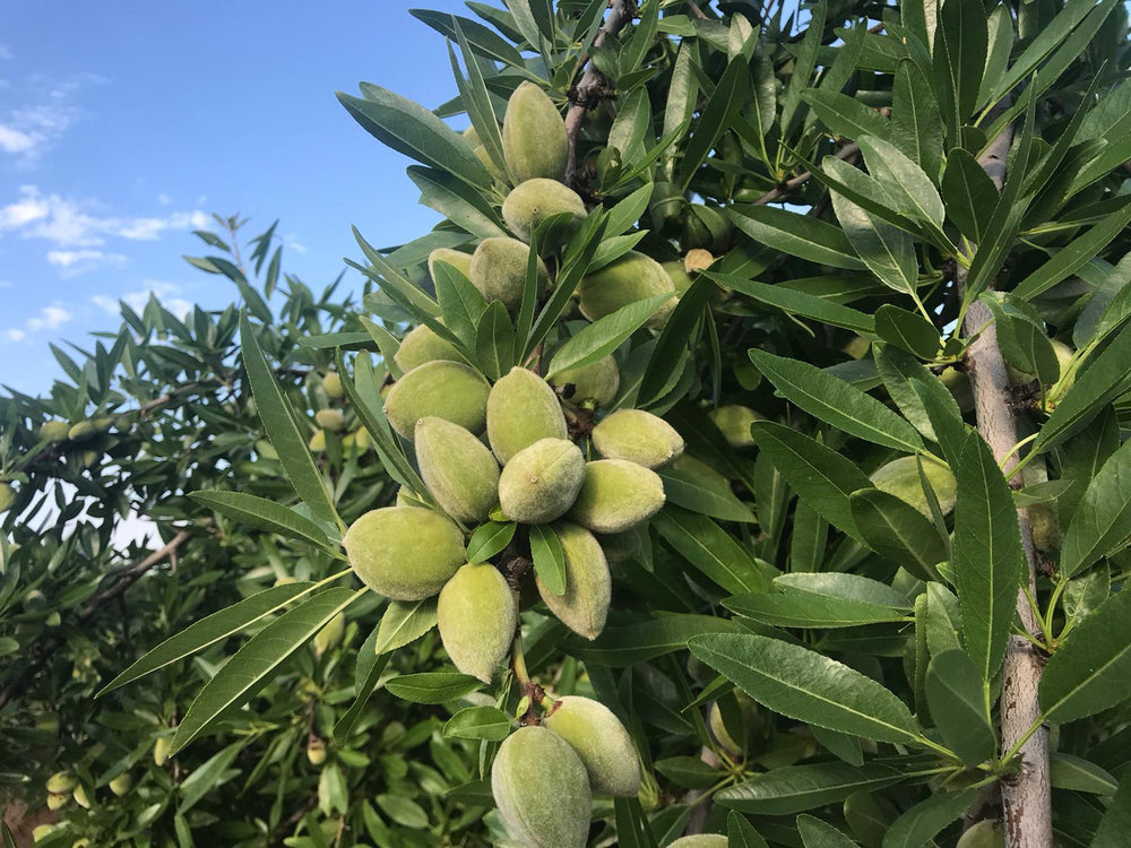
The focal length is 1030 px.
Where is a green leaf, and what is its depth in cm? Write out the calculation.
Location: (985, 555)
Edges: (978, 435), (987, 684)
Size in pixels = sqrt((987 - 978)**2 + (684 - 435)**2) = 249 px
Actual size ~ 6.6 cm
Depth = focal length * actual size / size in pixels = 1030 * 6.6 / 249 = 27.3 cm
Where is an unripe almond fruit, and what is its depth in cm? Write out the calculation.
Location: (404, 551)
Edges: (343, 545), (464, 557)
Size in pixels = sqrt((464 - 343)**2 + (557 - 545)**2) = 122 px
Actual size ~ 4.0 cm
Depth = focal length * actual size / size in pixels = 1030 * 4.0 / 122 = 33.8 cm
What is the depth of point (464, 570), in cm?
33.5
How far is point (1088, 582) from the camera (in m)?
0.309
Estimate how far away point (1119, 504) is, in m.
0.289
